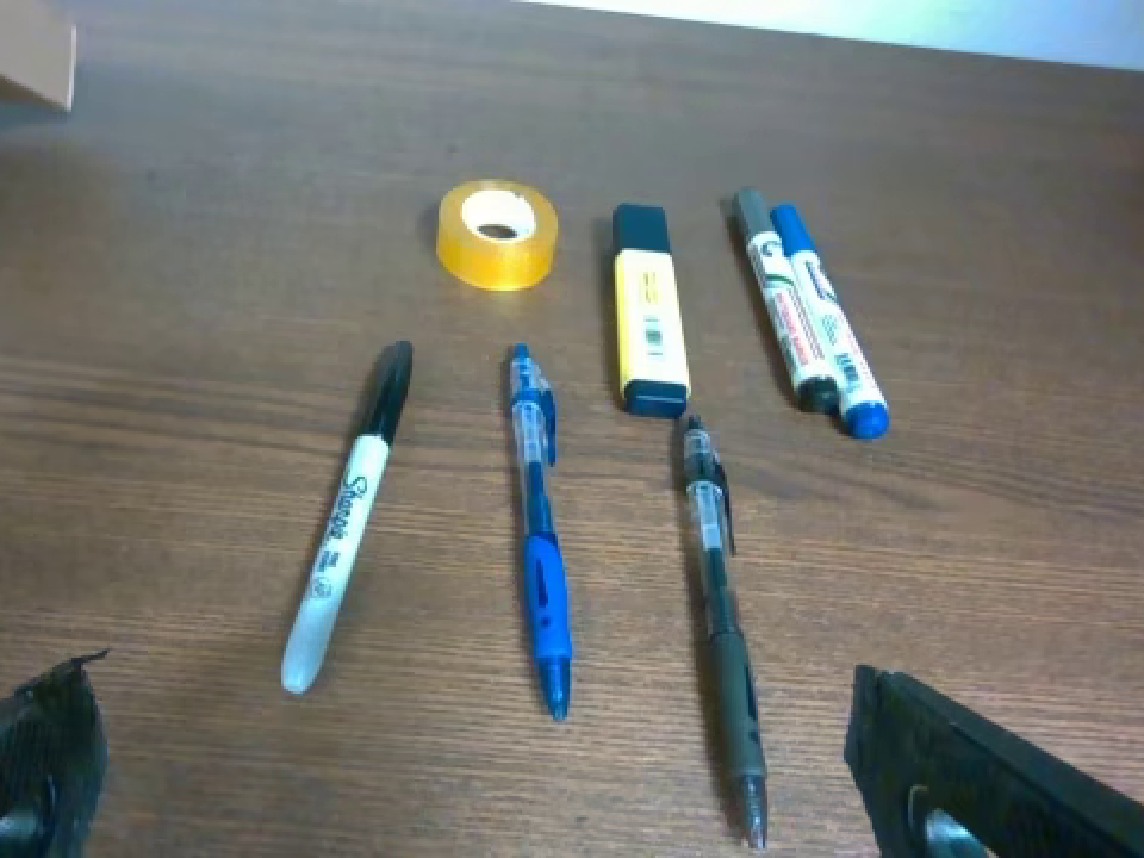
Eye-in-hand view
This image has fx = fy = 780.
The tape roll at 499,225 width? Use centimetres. 5.1 centimetres
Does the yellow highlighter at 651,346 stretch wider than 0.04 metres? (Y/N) N
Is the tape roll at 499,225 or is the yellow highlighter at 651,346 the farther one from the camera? the tape roll
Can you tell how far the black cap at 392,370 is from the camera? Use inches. 11.3 inches
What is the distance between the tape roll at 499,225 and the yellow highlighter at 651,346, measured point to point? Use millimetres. 100 millimetres
